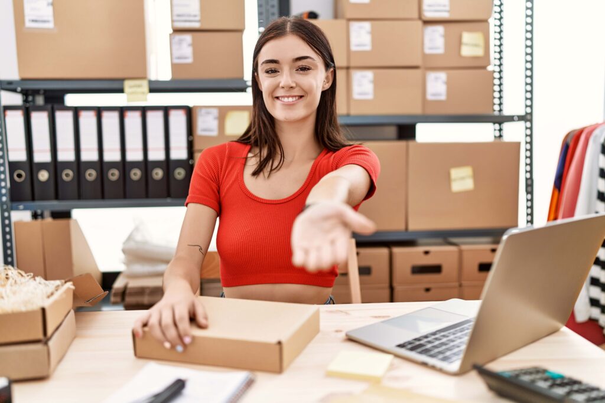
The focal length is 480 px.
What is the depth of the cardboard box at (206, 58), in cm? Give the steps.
Opposite edges: (170, 55), (243, 54)
True size ≈ 28.4 cm
Apparent size = √((243 − 170)² + (55 − 54)²) = 73 px
Depth = focal length × true size ÷ apparent size = 480 × 28.4 ÷ 73 = 186.7 cm
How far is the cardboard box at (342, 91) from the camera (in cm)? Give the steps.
Opposite edges: (341, 68), (342, 115)
True size ≈ 18.9 cm
Apparent size = √((342 − 341)² + (115 − 68)²) = 47 px
Depth = focal length × true size ÷ apparent size = 480 × 18.9 ÷ 47 = 193.0 cm
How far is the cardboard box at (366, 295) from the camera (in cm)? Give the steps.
Opposite edges: (332, 294), (390, 294)
True size ≈ 23.9 cm
Apparent size = 390 − 332 = 58 px
Depth = focal length × true size ÷ apparent size = 480 × 23.9 ÷ 58 = 197.8 cm
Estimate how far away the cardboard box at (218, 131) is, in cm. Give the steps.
Opposite edges: (191, 123), (249, 123)
True size ≈ 22.3 cm
Apparent size = 249 − 191 = 58 px
Depth = focal length × true size ÷ apparent size = 480 × 22.3 ÷ 58 = 184.6 cm
